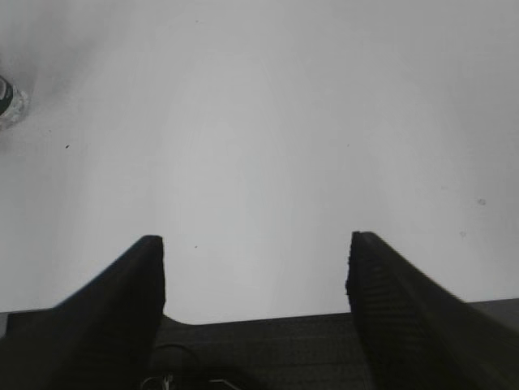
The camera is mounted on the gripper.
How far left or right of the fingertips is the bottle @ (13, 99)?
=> Something like 24.3 centimeters left.
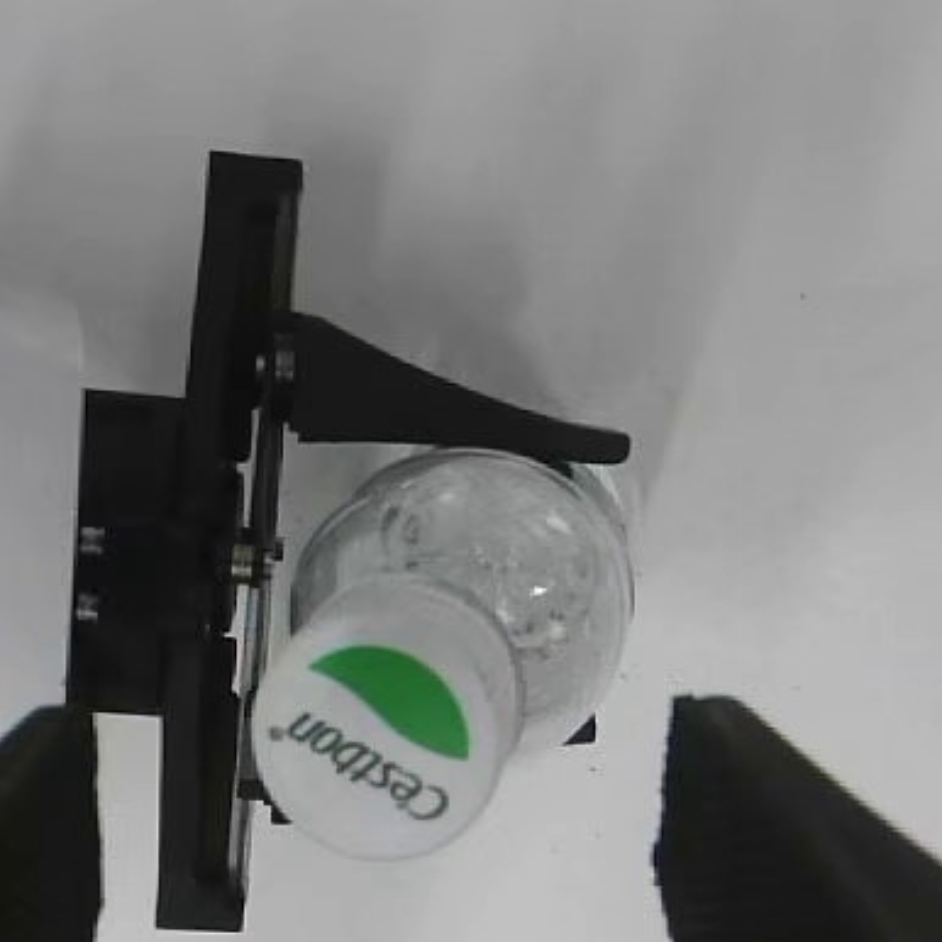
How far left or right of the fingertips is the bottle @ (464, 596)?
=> Something like 1.0 centimeters right.
